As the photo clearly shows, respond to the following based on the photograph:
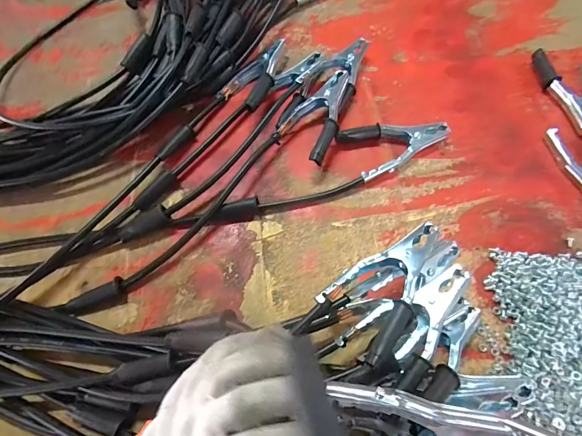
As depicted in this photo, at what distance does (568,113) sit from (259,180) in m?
0.44

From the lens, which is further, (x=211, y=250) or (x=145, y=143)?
(x=145, y=143)

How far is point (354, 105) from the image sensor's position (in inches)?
19.47

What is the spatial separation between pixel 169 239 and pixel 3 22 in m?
0.61

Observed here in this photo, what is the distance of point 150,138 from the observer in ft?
1.63

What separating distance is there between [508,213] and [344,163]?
21.4 centimetres

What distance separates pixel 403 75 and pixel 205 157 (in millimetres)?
323

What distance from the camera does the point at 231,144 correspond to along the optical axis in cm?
49.3

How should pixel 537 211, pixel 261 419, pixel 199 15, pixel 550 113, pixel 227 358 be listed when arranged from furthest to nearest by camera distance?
pixel 199 15 > pixel 550 113 > pixel 537 211 > pixel 227 358 > pixel 261 419

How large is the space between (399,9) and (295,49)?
0.20m

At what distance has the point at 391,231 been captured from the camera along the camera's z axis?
0.41 m

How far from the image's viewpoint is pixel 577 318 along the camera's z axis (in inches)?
12.84

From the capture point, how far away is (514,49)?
0.51m

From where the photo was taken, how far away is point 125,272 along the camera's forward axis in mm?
419

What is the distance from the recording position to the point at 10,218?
0.47m

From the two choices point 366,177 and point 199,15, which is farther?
point 199,15

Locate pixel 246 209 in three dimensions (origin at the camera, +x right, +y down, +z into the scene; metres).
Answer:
(-0.054, -0.010, 0.424)

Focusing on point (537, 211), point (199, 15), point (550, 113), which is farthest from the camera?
point (199, 15)

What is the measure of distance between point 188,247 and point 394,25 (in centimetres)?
48.2

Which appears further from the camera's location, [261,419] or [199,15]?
[199,15]

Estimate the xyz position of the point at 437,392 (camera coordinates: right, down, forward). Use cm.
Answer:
(12.3, 14.6, 27.8)

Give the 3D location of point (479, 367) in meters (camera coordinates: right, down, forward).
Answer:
(0.194, 0.154, 0.339)

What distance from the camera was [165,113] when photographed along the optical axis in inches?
19.77
